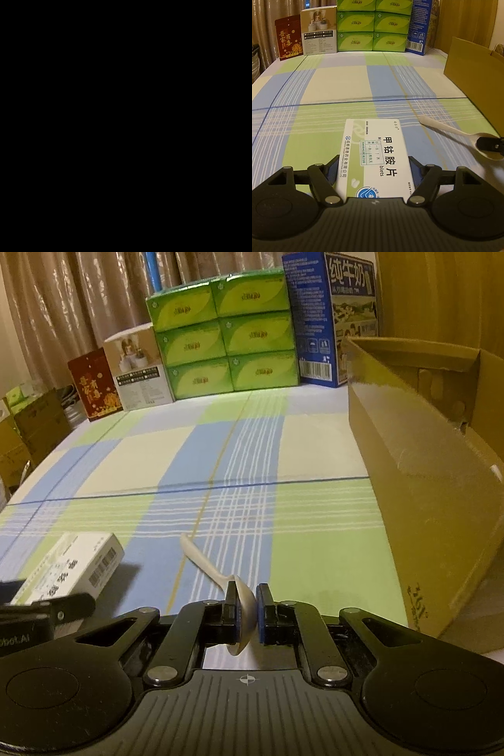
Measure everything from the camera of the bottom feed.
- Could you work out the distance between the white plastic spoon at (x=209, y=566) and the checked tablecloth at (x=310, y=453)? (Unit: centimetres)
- It's about 19.2 cm.
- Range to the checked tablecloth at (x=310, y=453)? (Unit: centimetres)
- Its depth is about 34.5 cm.
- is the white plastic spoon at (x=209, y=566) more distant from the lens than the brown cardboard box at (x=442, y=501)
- yes
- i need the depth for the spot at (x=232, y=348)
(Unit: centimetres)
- I'd estimate 50.3 cm.
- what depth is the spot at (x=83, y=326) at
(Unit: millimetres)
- 1193 mm.
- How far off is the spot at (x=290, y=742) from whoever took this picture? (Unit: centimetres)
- It's about 3.6 cm away.
